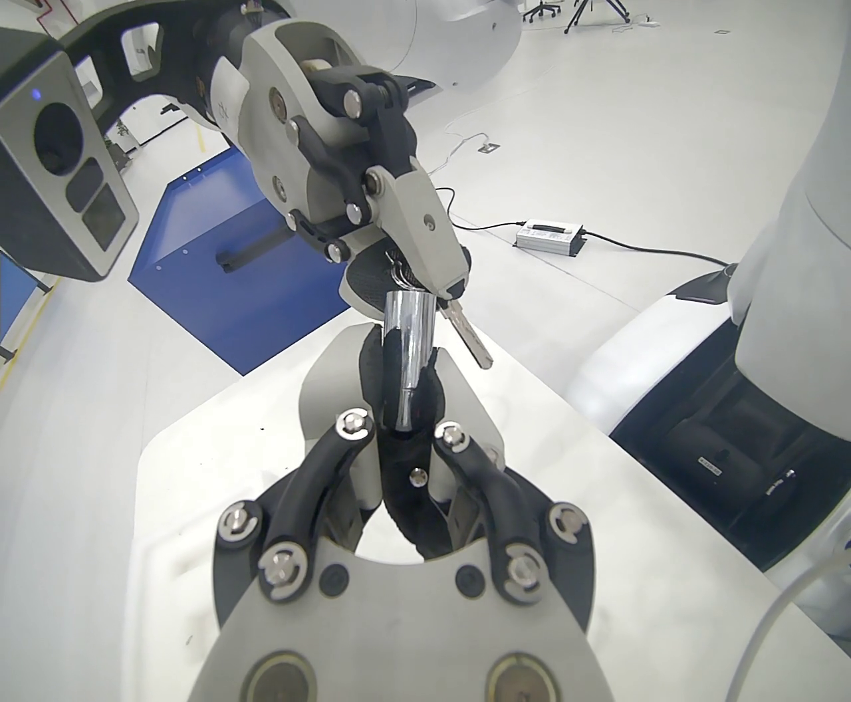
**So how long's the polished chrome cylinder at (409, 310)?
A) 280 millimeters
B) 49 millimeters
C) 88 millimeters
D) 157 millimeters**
B) 49 millimeters

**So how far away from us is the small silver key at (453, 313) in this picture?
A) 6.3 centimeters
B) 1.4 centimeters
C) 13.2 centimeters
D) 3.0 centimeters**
C) 13.2 centimeters

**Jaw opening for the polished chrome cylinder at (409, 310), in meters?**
0.015 meters.

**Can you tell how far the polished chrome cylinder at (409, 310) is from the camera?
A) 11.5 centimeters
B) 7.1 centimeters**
A) 11.5 centimeters

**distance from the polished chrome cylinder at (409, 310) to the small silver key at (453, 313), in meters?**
0.025 meters.

